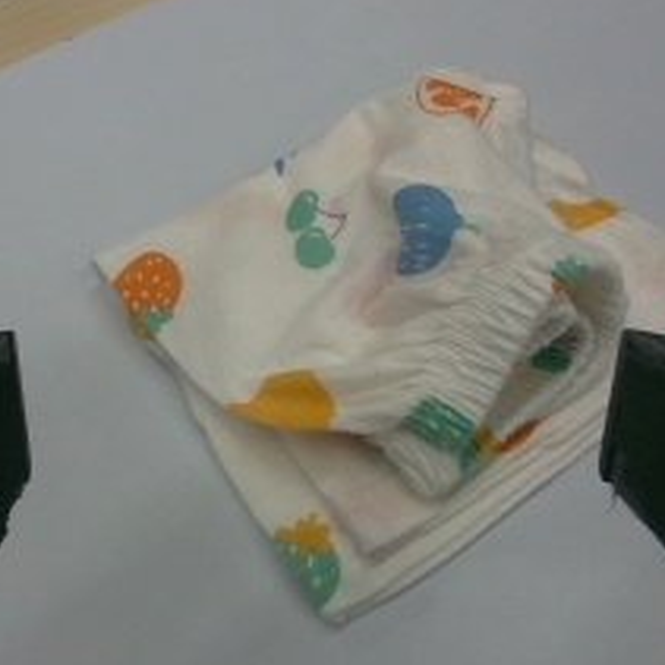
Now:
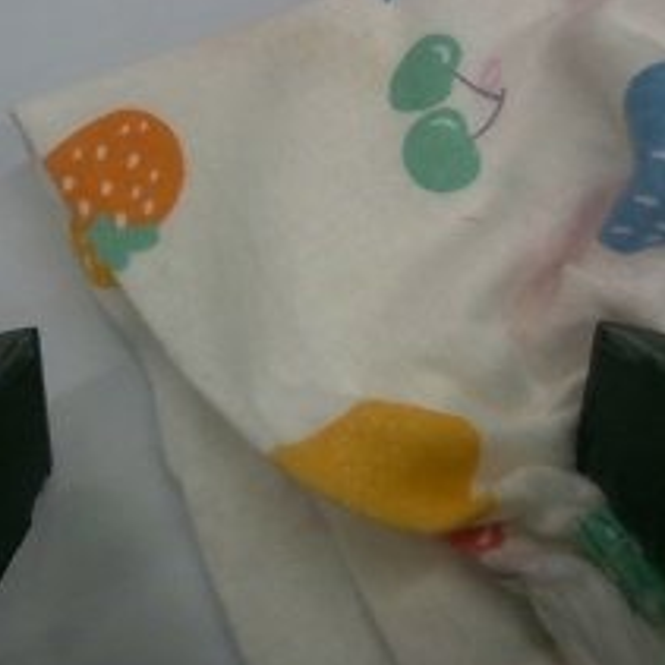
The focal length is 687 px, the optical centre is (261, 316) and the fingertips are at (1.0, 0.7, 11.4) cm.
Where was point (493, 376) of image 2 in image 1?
[352, 343]
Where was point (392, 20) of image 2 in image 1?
[283, 185]
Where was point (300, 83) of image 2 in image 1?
[237, 225]
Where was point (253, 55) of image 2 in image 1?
[211, 214]
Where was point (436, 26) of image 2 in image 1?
[305, 186]
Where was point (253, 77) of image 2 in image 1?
[212, 226]
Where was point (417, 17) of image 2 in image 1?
[295, 182]
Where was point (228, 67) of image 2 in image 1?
[198, 223]
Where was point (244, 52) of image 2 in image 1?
[206, 214]
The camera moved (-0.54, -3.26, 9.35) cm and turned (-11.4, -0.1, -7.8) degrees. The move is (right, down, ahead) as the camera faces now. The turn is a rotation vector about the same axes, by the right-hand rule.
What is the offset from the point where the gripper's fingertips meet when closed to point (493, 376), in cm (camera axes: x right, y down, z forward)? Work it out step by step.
In image 1: (352, 343)
Lens distortion: small
Corrected for the turn = (352, 343) rotated by (11.4, 0.1, 7.8) degrees = (359, 218)
Parallax in y = 218 - 376 = -158 px
Pixels from centre = 218 - 316 = -98 px
Depth = (focal length * move down - pixels from centre * move ahead) / parallax = (687 * (-3.26) - (-98) * 9.35) / (-158) = (-2239.62 - (-916.3)) / (-158) = -1323.32 / (-158) = 8.4 cm
Right of the camera = (x - centre x) * depth / focal length = (493 - 261) * 8.4 / 687 = 2.8 cm
Down from the camera = (y - centre y) * depth / focal length = (376 - 316) * 8.4 / 687 = 0.7 cm
Offset = (right, down, depth) - fingertips = (2.8, 0.7, 8.4) - (1.0, 0.7, 11.4) = (1.8, 0.0, -3.0) cm
Between the fingers? maybe
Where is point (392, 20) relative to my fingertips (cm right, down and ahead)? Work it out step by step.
In image 1: (283, 185)
Lens distortion: small
Corrected for the turn = (283, 185) rotated by (11.4, 0.1, 7.8) degrees = (314, 41)
Parallax in x = 314 - 392 = -78 px
Pixels from centre = 314 - 261 = 53 px
Depth = (focal length * move right - pixels from centre * move ahead) / parallax = (687 * (-0.54) - 53 * 9.35) / (-78) = (-370.98 - 495.55) / (-78) = -866.53 / (-78) = 11.1 cm
Right of the camera = (x - centre x) * depth / focal length = (392 - 261) * 11.1 / 687 = 2.1 cm
Down from the camera = (y - centre y) * depth / focal length = (20 - 316) * 11.1 / 687 = -4.8 cm
Offset = (right, down, depth) - fingertips = (2.1, -4.8, 11.1) - (1.0, 0.7, 11.4) = (1.1, -5.5, -0.3) cm
Between the fingers? no
